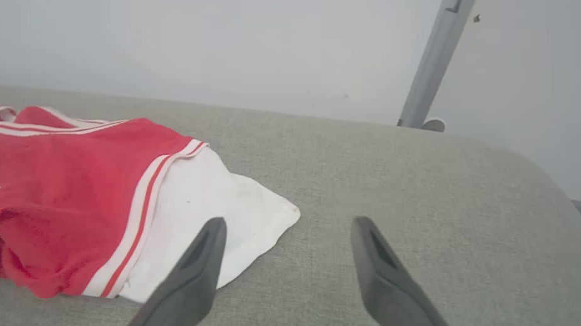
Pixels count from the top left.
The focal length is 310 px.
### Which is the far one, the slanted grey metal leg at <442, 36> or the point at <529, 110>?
The point at <529, 110>.

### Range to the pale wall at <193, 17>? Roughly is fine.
Depth: 44 cm.

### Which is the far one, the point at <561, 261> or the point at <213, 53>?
The point at <213, 53> is the more distant one.

